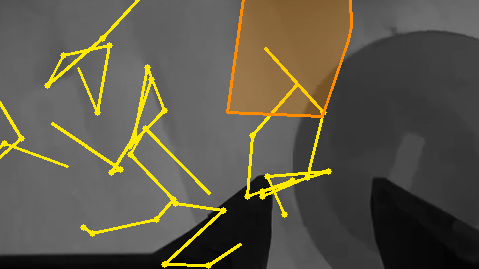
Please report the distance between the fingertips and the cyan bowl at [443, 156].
9.9 centimeters
